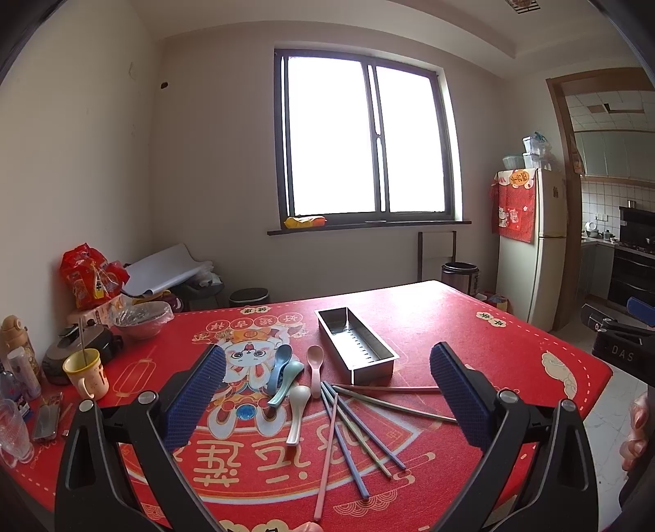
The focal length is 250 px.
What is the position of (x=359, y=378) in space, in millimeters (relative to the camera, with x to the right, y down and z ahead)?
(61, 190, 420)

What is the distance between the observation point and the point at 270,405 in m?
0.36

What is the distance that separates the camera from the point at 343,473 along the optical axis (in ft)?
0.78

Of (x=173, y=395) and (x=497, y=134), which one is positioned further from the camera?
(x=497, y=134)

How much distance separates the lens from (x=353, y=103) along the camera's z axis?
1.55 meters

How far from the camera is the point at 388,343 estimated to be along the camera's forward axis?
55.2 centimetres

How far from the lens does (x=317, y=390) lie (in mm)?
394

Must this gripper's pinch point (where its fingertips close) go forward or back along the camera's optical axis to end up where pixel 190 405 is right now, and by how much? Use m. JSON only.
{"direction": "back", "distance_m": 0.053}

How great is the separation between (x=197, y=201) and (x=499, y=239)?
7.951ft

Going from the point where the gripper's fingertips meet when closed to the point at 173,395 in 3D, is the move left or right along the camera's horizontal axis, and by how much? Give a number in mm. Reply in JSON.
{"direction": "left", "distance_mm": 55}

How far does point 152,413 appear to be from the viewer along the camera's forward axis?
60 mm

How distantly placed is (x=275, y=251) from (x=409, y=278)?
97.2 centimetres

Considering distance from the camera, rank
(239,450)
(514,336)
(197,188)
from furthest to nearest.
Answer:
(197,188) → (514,336) → (239,450)

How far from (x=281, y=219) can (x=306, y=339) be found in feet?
3.54

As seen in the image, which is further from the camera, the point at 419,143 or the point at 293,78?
the point at 419,143

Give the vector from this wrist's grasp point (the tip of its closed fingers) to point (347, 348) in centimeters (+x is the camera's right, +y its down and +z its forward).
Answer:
(4.9, 13.5, 41.6)

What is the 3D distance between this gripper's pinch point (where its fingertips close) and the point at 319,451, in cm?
25.2

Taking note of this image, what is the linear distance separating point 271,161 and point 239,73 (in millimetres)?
718

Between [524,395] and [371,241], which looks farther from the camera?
[371,241]

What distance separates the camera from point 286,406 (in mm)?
370

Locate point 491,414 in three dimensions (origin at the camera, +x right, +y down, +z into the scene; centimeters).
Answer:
(5.6, 4.8, 6.1)

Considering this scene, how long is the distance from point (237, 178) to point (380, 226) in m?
0.98

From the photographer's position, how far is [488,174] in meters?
1.76

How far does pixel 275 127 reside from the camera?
1392 mm

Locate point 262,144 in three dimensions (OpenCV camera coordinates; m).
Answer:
(-0.392, -0.791, 1.388)

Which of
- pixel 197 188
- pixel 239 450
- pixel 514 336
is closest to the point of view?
pixel 239 450

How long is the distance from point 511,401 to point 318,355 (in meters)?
0.47
